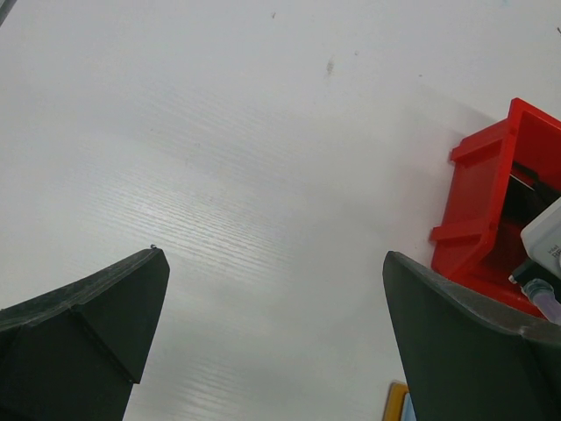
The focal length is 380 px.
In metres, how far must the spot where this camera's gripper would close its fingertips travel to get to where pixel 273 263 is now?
0.182

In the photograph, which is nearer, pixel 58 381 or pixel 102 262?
pixel 58 381

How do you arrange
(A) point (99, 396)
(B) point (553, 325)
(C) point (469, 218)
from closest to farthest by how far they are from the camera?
(B) point (553, 325) < (A) point (99, 396) < (C) point (469, 218)

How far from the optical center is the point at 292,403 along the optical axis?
313 millimetres

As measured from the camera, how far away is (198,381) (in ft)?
0.977

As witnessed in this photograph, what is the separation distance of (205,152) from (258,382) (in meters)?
0.198

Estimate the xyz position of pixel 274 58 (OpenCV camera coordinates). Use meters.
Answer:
(-0.005, -0.144, 0.361)

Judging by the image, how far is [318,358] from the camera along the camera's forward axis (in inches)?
12.81

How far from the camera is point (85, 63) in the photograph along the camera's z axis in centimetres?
31.6

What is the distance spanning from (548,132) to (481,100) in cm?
9.6

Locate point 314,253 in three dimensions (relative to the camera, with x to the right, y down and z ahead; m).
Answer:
(0.030, 0.039, 0.340)

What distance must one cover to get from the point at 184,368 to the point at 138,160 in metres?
0.171

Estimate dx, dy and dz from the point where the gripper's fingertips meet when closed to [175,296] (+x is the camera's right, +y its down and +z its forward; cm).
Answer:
(-8.1, 5.1, 15.5)

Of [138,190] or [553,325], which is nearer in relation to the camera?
[553,325]

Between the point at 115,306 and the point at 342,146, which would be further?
the point at 342,146

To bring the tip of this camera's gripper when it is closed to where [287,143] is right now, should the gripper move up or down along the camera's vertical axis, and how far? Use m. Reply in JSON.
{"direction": "up", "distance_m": 0.080}

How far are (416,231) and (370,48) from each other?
0.631 feet

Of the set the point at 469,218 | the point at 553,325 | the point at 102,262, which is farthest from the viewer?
the point at 469,218

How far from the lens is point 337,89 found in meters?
0.373

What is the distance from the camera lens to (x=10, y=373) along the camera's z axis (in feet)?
0.220

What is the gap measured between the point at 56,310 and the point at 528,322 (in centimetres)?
10.2

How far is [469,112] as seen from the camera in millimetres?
411

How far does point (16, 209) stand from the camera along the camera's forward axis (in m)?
0.286

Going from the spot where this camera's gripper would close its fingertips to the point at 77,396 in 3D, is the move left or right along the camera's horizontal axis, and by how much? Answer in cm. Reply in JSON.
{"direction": "left", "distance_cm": 4.5}

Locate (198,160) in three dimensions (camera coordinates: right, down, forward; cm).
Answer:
(-7.0, -4.2, 32.7)

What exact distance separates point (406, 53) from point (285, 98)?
15.0 cm

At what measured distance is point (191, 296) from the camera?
0.307 meters
